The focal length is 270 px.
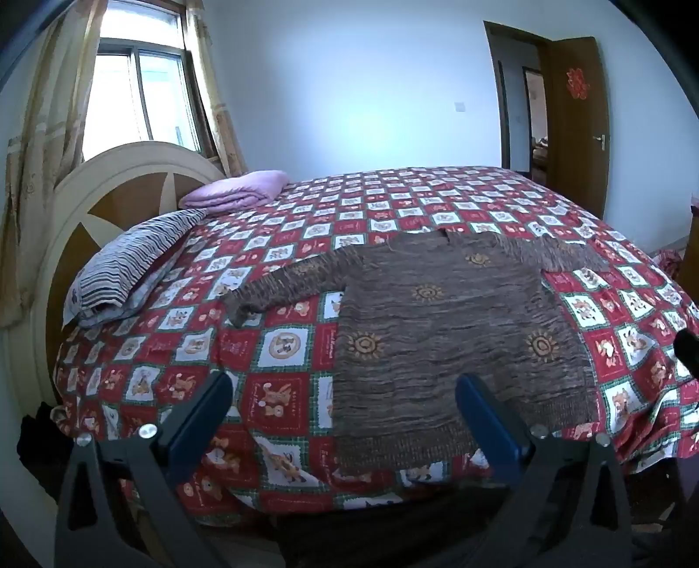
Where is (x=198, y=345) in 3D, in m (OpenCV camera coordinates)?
(-0.259, 0.087, 0.429)

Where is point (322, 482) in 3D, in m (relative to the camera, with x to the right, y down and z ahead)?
(-0.023, 0.216, 0.257)

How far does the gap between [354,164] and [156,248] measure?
201.1 centimetres

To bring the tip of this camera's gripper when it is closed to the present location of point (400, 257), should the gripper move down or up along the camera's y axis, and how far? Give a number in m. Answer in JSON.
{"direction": "up", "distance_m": 0.123}

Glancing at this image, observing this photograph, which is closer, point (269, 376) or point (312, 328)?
point (269, 376)

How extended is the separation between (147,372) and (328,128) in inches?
92.15

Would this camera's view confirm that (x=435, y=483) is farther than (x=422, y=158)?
No

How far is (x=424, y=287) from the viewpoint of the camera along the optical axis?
1.553ft

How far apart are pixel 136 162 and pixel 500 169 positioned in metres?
1.967

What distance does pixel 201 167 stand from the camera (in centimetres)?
140.3

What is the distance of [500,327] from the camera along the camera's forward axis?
35.5cm

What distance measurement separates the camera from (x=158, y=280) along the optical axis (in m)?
0.674

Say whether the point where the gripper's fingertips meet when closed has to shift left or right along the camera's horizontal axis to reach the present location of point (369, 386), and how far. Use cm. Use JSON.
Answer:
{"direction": "right", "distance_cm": 3.6}

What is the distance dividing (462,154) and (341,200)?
187.9 centimetres

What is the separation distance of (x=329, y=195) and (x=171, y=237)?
27.15 inches

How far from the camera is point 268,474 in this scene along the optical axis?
0.904 feet

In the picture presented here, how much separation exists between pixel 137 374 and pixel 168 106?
1820 millimetres

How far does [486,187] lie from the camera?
97.3 centimetres

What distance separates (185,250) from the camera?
0.890 m

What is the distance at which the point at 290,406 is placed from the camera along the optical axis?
33.1 cm

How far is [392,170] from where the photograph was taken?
145.0 centimetres

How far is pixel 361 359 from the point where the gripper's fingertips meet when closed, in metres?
0.238

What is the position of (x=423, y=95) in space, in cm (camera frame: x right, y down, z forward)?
(74.1, -182.3, 181.6)

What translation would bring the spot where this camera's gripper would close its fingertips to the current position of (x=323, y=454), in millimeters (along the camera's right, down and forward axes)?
(-22, 155, 152)

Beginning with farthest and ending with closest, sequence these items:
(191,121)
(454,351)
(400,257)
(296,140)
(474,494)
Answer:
(296,140), (191,121), (400,257), (454,351), (474,494)

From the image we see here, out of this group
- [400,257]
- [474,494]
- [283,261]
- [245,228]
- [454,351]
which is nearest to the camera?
[474,494]

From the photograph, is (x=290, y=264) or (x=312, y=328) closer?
(x=312, y=328)
